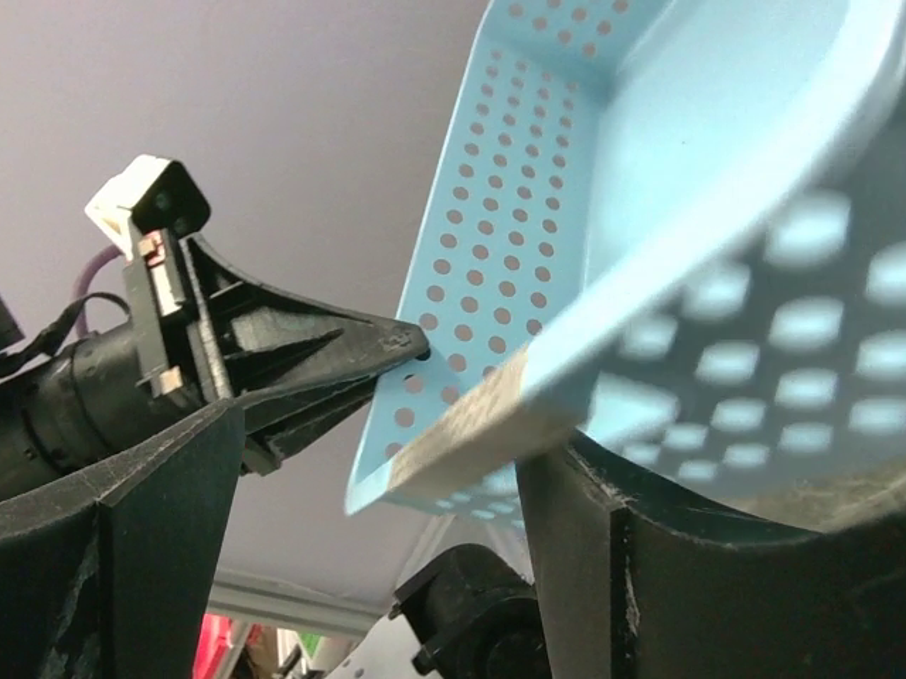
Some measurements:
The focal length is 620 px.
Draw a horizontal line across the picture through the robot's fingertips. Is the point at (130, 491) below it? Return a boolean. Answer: True
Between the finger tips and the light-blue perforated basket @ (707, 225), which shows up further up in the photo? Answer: The light-blue perforated basket @ (707, 225)
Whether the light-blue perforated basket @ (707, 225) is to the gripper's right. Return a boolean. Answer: True
